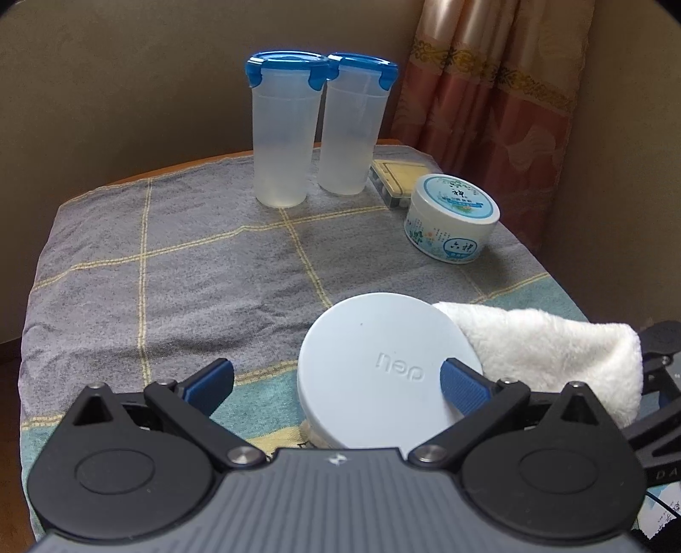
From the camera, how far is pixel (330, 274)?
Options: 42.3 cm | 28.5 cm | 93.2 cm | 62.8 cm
28.5 cm

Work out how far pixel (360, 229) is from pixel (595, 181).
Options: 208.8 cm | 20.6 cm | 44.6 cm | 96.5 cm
96.5 cm

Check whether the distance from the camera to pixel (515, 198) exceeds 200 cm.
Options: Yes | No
No

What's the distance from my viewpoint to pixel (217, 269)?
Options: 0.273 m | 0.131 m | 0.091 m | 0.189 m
0.273 m

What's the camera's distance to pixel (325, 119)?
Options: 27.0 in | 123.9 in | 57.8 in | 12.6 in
12.6 in

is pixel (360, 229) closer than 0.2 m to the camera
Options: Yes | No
No

